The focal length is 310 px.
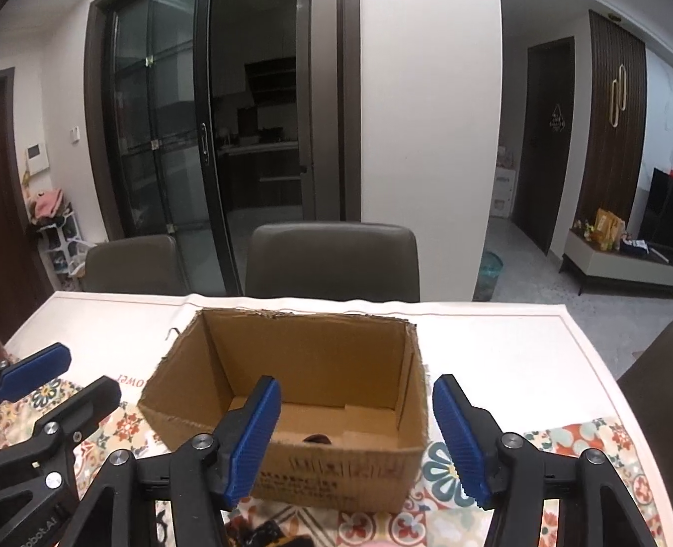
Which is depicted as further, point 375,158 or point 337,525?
point 375,158

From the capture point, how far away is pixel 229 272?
5.510ft

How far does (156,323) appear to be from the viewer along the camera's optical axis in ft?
1.78

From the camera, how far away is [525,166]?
2720 mm

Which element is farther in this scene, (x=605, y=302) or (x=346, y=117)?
(x=605, y=302)

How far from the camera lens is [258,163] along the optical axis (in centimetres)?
316.9

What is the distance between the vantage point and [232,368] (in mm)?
352

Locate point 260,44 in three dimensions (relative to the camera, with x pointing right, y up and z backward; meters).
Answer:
(-0.875, 2.542, -2.608)

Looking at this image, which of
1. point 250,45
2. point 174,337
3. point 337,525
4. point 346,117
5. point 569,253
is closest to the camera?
point 337,525

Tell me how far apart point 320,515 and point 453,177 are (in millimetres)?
1279

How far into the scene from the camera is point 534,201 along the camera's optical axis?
2579mm

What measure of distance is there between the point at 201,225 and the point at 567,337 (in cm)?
170.1

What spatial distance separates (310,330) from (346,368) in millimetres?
61

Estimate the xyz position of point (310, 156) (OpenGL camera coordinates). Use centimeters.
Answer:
(-13.7, 59.4, -148.2)

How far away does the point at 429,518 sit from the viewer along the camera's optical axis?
8.97 inches

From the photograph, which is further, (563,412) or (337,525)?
(563,412)

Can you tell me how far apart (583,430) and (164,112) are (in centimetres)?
192.3

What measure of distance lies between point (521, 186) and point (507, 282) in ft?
5.16

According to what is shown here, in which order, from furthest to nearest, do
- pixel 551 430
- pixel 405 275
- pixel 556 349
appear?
pixel 405 275 → pixel 556 349 → pixel 551 430

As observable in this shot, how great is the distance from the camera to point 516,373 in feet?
1.28

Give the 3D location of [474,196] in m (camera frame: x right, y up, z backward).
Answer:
(0.602, 0.350, -1.227)

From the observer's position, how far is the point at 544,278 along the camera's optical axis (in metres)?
1.99

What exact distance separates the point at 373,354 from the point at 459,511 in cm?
20.2
